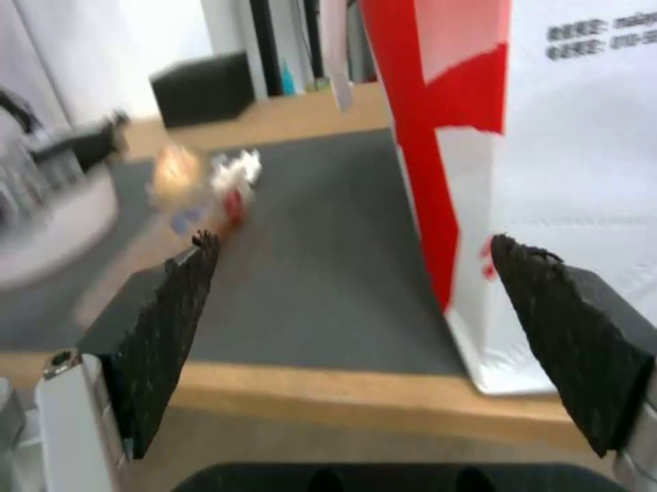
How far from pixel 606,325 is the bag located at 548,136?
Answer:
11.2 cm
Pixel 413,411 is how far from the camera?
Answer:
23.7 cm
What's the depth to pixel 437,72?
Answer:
18.6 cm
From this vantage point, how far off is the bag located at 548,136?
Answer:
16.3 cm
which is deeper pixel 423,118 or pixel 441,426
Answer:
pixel 441,426
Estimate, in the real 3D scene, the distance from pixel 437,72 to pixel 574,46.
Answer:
6.2 cm
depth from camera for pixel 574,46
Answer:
14.8 cm
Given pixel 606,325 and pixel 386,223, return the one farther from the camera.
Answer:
pixel 386,223
